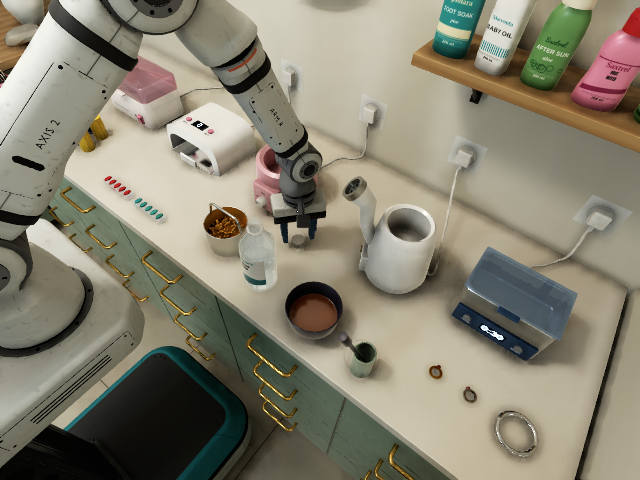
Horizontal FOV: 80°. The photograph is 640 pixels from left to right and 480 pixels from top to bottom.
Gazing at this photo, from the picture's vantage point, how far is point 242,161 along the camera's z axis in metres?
1.084

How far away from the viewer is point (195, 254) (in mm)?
877

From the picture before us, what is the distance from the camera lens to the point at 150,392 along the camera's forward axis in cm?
118.9

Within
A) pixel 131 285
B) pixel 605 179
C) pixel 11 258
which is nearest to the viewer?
pixel 11 258

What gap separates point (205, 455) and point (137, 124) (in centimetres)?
99.9

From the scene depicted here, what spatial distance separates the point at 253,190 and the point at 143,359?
27.57 inches

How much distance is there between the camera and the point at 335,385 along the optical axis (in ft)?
2.347

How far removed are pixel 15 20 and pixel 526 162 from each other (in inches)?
77.53

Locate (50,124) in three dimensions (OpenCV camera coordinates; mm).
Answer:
(-290, -124, 412)

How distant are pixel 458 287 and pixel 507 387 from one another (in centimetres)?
22.2

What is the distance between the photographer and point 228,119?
3.445 feet

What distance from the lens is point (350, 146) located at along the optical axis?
1146 millimetres

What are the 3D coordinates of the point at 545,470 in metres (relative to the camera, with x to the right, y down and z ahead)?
(0.376, 0.384, 0.638)

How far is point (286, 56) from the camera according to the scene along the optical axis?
1084mm

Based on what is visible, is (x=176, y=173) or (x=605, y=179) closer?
(x=605, y=179)

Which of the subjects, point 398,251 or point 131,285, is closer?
point 398,251

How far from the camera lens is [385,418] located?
0.677 metres

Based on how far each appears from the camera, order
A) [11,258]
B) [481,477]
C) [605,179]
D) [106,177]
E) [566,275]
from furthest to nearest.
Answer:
[106,177]
[566,275]
[605,179]
[481,477]
[11,258]

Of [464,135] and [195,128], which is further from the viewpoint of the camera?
[195,128]

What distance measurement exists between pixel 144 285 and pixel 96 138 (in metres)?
0.553

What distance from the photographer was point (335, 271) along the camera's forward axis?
0.866 m

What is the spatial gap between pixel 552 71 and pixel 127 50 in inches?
23.66

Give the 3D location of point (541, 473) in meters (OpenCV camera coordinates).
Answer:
(0.367, 0.387, 0.635)
